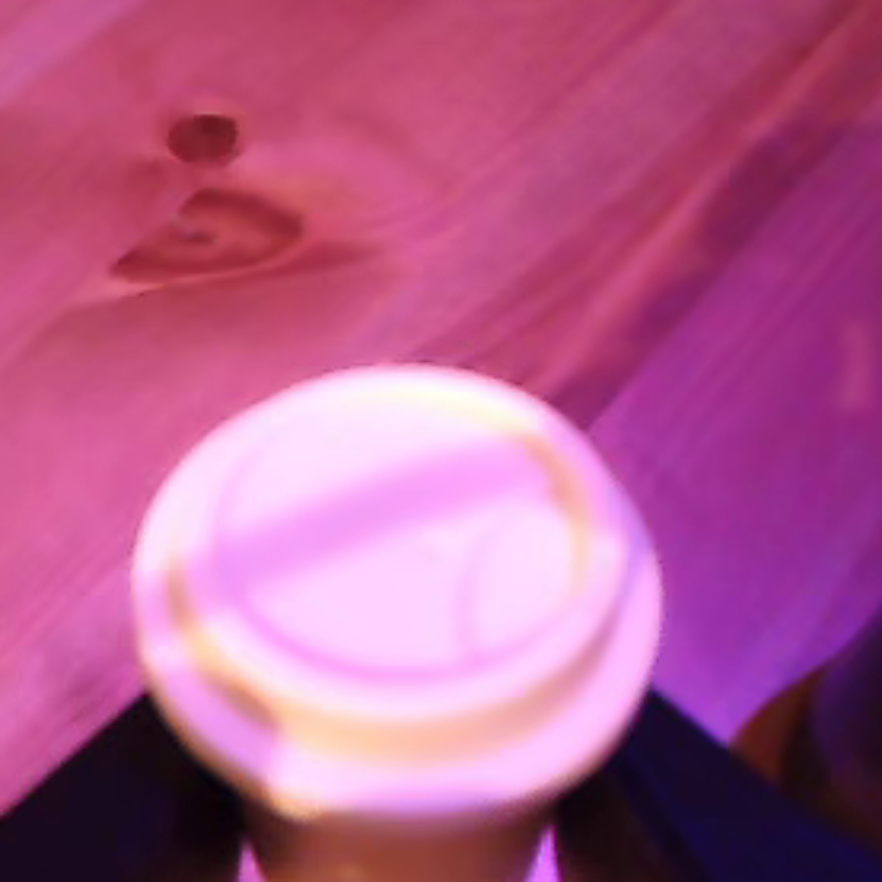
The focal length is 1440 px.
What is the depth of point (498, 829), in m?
0.09
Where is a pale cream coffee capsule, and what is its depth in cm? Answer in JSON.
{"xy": [399, 590], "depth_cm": 8.6}
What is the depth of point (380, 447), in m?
0.09
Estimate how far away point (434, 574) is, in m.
0.09
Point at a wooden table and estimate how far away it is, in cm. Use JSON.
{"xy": [36, 90], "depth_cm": 30.8}
